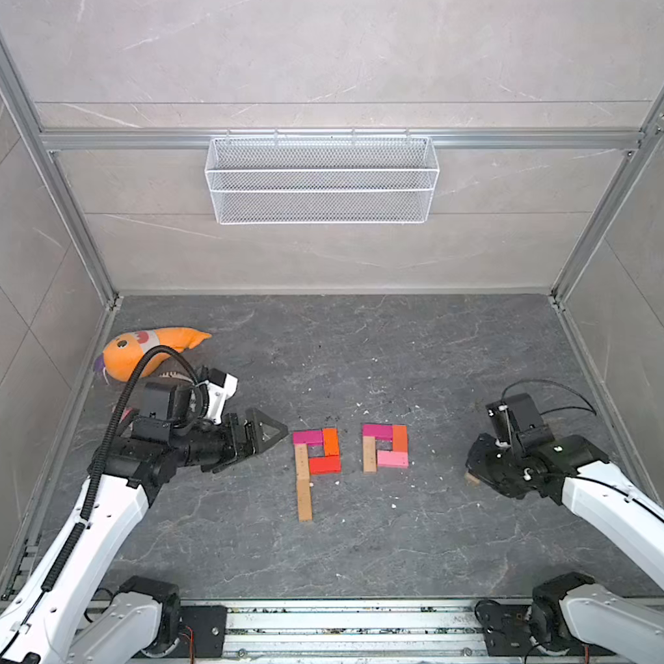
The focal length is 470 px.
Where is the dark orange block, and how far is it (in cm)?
(400, 436), 96.5 cm
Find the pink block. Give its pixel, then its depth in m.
(385, 459), 0.928 m
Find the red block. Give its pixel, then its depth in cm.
(329, 462), 93.4 cm
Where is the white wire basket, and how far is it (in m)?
(294, 189), 0.952 m
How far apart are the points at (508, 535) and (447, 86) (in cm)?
82.6
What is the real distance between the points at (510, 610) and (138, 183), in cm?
107.1
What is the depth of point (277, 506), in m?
0.882
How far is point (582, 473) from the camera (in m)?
0.559
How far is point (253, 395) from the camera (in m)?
1.039
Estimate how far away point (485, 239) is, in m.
1.143
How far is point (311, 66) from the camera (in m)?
0.842
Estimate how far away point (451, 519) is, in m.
0.866
